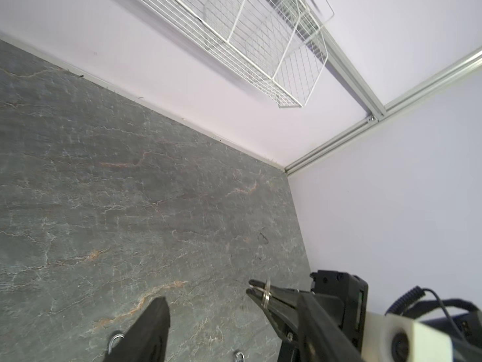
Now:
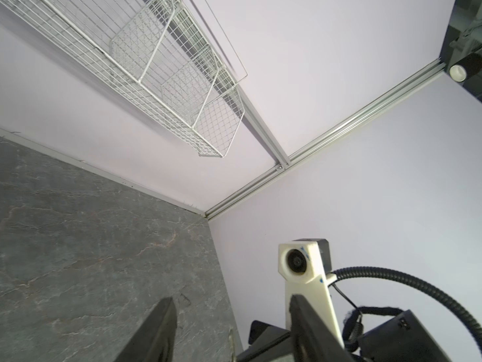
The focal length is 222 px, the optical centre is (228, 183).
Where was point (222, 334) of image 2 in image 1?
[296, 274]
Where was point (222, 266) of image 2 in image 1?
[300, 218]
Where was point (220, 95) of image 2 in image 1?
[302, 43]
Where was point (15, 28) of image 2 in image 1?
[139, 14]
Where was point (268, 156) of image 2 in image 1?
[358, 106]
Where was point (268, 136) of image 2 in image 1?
[357, 83]
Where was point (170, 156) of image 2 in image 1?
[253, 111]
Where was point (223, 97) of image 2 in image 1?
[306, 43]
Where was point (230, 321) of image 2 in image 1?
[304, 265]
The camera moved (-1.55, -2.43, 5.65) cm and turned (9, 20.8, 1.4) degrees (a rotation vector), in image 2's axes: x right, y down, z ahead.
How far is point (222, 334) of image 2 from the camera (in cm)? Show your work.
Match in image 1: (296, 274)
Lens distortion: small, but non-square pixels can throw off triangulation
Depth by eye ≈ 64.7 cm
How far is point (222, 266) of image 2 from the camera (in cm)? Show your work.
Match in image 1: (300, 218)
Lens distortion: small, but non-square pixels can throw off triangulation
Depth by eye ≈ 84.4 cm
